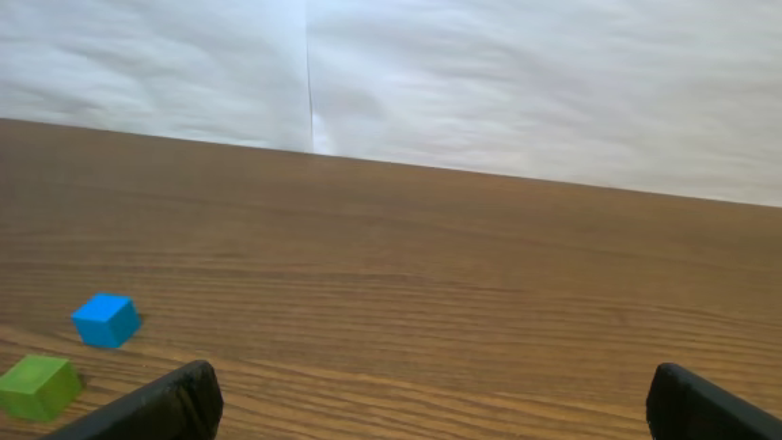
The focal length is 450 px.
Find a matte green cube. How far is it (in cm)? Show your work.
Position in the image: (41, 385)
Opposite edges: (40, 356), (40, 420)
Size in pixels = 420 - 356 = 64 px
Actual size: about 3.7 cm
Distance from the camera = focal length * actual size / size in pixels = 450 * 3.7 / 64 = 26.0 cm
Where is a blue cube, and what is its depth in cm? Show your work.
Position in the image: (106, 319)
Opposite edges: (91, 300), (124, 341)
Size in pixels = sqrt((124 - 91)^2 + (341 - 300)^2) = 53 px
Actual size: about 3.8 cm
Distance from the camera = focal length * actual size / size in pixels = 450 * 3.8 / 53 = 32.3 cm
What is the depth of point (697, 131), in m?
0.576
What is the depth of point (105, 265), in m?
0.395
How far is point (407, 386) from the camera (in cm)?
30.9
